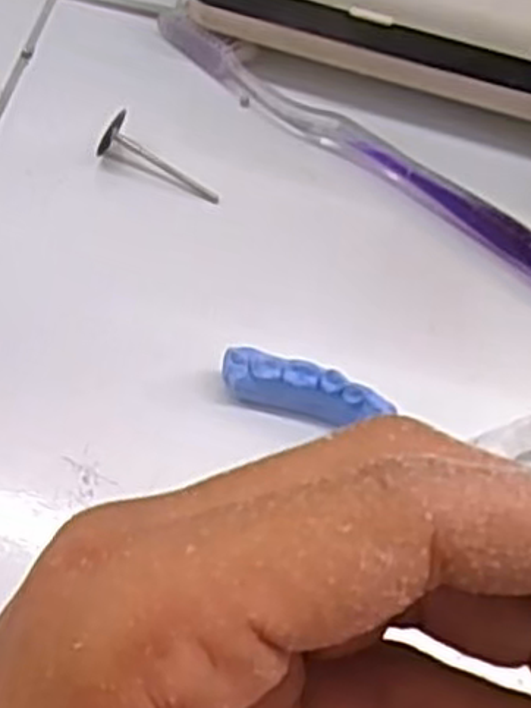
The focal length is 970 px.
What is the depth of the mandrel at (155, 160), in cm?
33.1
